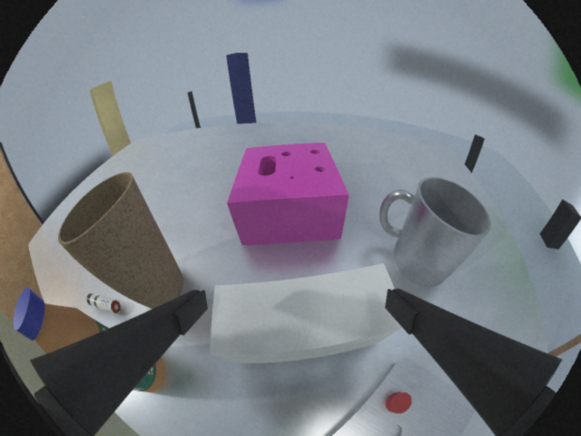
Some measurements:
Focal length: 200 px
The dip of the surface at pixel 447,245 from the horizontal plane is 89°.
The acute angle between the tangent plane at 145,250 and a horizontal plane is 86°.
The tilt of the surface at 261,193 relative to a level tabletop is 0°.
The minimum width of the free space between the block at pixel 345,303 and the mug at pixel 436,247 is 0.053 metres.
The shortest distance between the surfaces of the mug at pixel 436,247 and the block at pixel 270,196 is 0.039 metres.
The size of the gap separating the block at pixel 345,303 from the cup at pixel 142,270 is 0.066 metres.
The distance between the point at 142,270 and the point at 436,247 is 0.250 metres.
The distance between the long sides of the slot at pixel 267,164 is 0.021 metres.
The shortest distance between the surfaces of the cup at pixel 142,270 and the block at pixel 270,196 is 0.074 metres.
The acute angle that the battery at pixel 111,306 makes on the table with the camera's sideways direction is 3°.
